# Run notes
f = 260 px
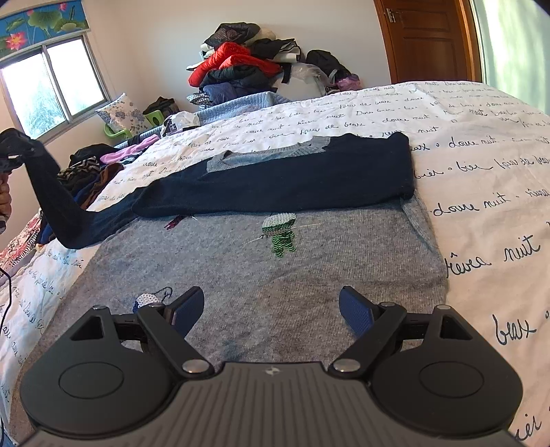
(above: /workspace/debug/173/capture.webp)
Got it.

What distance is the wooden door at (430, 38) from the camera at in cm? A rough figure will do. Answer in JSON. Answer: {"result_cm": 154}
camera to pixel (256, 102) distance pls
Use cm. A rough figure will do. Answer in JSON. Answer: {"result_cm": 98}
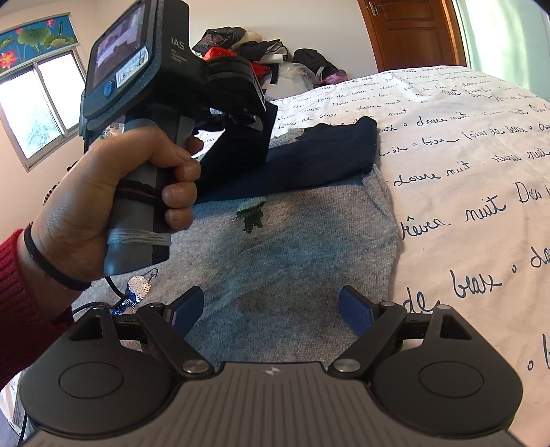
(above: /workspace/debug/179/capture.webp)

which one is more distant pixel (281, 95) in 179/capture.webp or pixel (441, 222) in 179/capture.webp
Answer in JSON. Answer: {"result": "pixel (281, 95) in 179/capture.webp"}
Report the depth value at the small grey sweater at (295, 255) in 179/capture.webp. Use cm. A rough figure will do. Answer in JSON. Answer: {"result_cm": 20}
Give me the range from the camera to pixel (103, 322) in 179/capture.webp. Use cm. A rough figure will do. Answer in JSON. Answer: {"result_cm": 7}
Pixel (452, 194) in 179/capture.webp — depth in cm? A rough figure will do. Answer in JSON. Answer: {"result_cm": 19}
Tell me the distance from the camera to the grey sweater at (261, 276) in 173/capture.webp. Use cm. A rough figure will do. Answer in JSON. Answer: {"result_cm": 21}
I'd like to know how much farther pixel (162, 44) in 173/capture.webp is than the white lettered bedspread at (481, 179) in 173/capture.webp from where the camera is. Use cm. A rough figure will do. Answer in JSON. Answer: {"result_cm": 188}
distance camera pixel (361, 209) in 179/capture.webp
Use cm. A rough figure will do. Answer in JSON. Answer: {"result_cm": 21}
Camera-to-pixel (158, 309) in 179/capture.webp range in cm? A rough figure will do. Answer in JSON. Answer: {"result_cm": 9}
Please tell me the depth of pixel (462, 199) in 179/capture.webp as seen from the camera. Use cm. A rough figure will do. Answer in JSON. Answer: {"result_cm": 18}
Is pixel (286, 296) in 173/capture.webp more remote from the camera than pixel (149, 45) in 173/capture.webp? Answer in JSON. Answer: {"result": false}
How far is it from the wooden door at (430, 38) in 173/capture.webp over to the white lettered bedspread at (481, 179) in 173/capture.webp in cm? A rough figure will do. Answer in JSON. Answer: {"result_cm": 249}
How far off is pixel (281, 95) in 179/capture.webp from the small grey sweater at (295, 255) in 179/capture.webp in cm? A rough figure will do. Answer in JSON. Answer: {"result_cm": 193}
